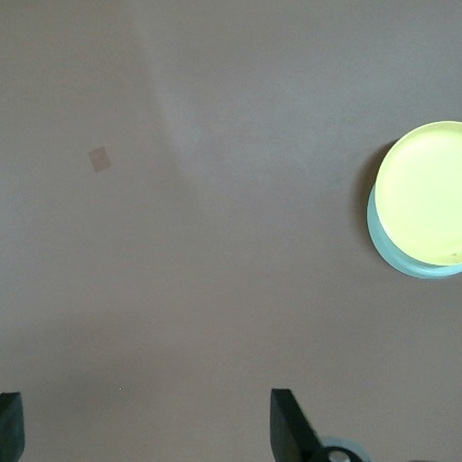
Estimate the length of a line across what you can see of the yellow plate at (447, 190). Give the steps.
Physical span ≈ 20.5 cm
Edge pixels: (442, 121), (442, 276)
Apparent span = 276 - 121 = 155 px
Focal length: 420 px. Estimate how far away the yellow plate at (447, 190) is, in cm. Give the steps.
Depth = focal length · physical span / apparent span = 420 · 20.5 / 155 = 55.5 cm
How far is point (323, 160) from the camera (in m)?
0.57
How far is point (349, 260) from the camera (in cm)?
57.3
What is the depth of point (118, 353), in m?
0.58
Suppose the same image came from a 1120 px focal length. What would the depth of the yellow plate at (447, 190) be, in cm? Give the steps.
Depth = focal length · physical span / apparent span = 1120 · 20.5 / 155 = 148.1 cm
